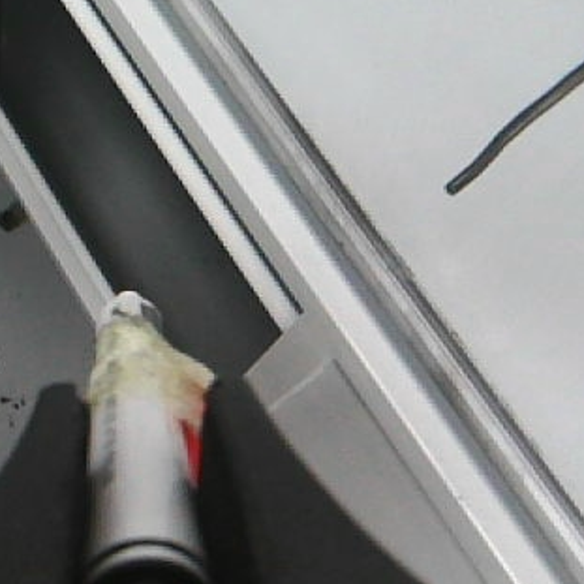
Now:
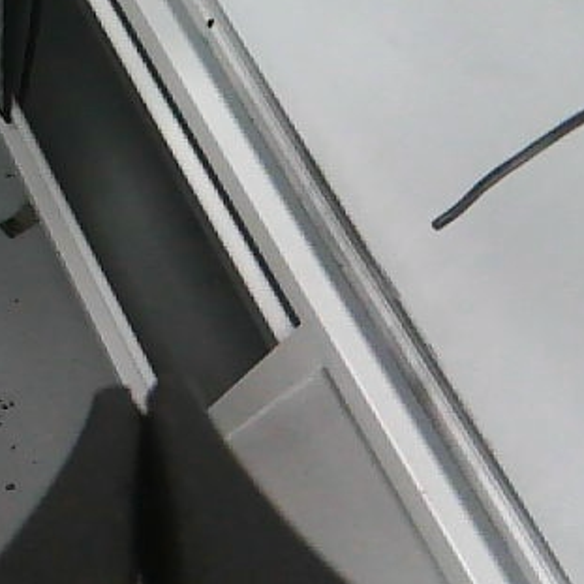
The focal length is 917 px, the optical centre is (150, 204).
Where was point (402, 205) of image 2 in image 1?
[408, 168]
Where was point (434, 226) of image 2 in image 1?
[448, 190]
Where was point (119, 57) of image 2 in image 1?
[80, 27]
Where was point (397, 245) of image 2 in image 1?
[405, 215]
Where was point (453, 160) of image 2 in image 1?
[465, 108]
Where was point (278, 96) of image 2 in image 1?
[252, 52]
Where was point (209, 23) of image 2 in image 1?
out of view
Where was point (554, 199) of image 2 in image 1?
out of view
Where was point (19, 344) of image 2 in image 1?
[26, 341]
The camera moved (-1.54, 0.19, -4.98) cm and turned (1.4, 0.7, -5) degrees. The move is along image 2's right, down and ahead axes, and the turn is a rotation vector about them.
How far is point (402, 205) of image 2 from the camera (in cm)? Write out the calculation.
Same point in image 1: (408, 168)
Lens distortion: small
Without the rotation = (408, 168) rotated by (-1.4, -0.7, 5) degrees = (397, 213)
Shift in y = 213 - 205 = 8 px, too small to triangulate
Depth ~ 29.7 cm
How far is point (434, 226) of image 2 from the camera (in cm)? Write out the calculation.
Same point in image 1: (448, 190)
Lens distortion: small
Without the rotation = (448, 190) rotated by (-1.4, -0.7, 5) degrees = (435, 238)
Shift in y = 238 - 226 = 12 px
Pixels from centre = 238 - 204 = 34 px
Depth = (focal length * move down - pixels from centre * move ahead) / shift = (917 * 0.19 - 34 * (-4.98)) / 12 = (174.23 - (-169.32)) / 12 = 343.55 / 12 = 28.6 cm
